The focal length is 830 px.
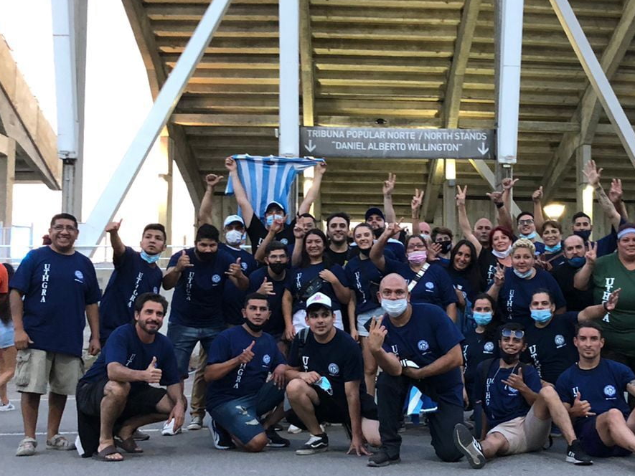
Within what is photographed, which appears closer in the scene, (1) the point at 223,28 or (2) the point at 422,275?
(2) the point at 422,275

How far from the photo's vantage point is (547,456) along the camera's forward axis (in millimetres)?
5544

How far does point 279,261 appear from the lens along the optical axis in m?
7.34

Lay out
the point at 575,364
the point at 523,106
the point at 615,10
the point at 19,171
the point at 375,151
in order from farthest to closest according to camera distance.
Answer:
the point at 19,171 > the point at 523,106 > the point at 615,10 > the point at 375,151 > the point at 575,364

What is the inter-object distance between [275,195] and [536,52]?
40.5 feet

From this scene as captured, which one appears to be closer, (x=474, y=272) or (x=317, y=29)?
(x=474, y=272)

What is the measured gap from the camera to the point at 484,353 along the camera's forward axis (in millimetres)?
6402

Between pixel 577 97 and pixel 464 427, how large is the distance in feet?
66.4

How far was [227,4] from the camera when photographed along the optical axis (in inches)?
632

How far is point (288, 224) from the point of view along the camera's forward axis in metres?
8.50

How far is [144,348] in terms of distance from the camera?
20.0 ft

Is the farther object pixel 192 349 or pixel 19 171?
pixel 19 171

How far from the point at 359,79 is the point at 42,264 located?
17752 mm

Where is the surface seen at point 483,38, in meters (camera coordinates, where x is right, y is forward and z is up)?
(4.31, 21.55, 5.19)

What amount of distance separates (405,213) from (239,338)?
2473 centimetres

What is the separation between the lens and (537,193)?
27.5ft

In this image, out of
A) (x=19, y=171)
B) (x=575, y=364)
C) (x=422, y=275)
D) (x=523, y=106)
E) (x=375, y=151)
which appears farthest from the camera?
(x=19, y=171)

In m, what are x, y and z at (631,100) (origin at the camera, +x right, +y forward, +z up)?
(9.11, 23.58, 4.04)

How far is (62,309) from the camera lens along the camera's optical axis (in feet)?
21.2

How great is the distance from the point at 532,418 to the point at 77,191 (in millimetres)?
12501

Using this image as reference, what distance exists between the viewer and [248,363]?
6.32 m

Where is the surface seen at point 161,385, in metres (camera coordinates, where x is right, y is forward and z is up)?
(-1.10, 6.10, -1.06)

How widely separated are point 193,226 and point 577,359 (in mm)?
23549
